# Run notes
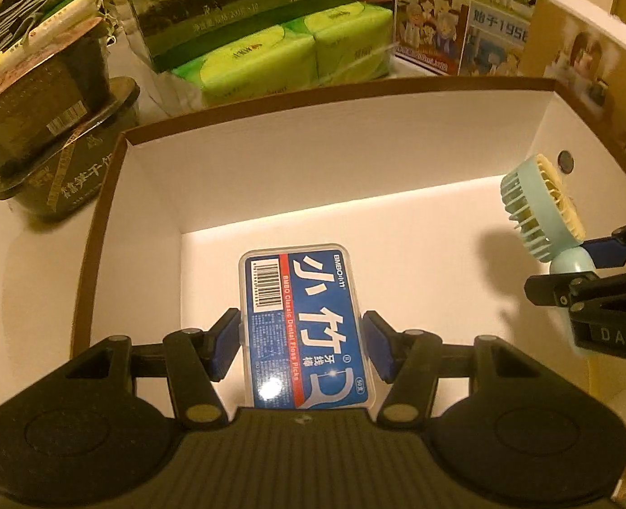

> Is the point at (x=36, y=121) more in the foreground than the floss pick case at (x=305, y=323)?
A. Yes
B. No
B.
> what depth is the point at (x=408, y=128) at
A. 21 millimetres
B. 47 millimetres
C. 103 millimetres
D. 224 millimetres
D.
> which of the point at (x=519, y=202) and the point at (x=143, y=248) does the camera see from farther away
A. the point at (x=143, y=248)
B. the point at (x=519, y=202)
A.
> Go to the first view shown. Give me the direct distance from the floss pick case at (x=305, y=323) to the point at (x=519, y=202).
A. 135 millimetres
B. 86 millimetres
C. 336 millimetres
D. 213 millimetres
A.
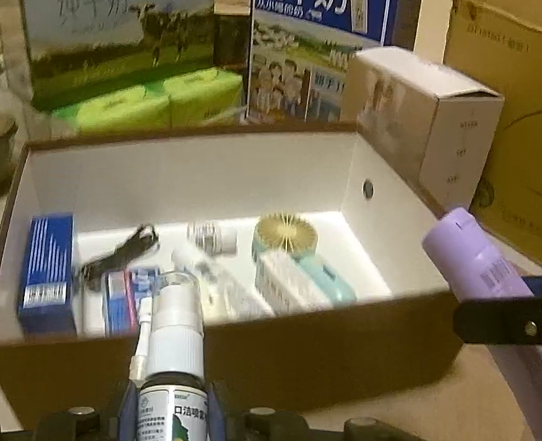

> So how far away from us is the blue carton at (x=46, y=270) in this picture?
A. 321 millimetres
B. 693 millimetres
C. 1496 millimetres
A.
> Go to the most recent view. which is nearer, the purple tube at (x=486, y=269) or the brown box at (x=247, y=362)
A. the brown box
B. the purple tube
B.
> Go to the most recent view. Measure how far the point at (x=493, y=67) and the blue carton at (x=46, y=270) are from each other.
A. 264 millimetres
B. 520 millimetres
B.
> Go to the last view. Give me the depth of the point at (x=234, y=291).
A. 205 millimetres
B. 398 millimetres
B.
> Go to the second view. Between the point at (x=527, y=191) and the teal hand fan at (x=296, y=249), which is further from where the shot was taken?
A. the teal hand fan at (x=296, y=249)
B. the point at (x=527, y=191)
B.
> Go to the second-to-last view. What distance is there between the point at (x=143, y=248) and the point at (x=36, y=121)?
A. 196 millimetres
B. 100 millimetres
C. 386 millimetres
A.
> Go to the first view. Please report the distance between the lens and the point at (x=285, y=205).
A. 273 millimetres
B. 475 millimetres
A.
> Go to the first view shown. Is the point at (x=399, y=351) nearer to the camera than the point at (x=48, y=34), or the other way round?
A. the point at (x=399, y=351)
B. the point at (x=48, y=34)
A.
